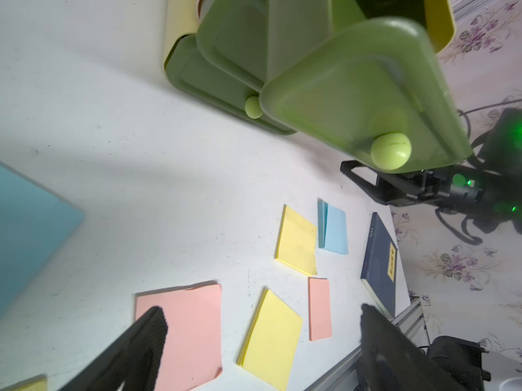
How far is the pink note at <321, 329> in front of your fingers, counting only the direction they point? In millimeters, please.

142 millimeters.

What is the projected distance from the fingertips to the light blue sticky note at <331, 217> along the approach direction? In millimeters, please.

271 millimeters.

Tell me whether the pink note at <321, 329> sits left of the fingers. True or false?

False.

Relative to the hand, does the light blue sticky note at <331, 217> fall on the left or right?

Right.

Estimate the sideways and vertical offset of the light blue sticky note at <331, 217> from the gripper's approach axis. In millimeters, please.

114 millimeters to the right and 128 millimeters down.

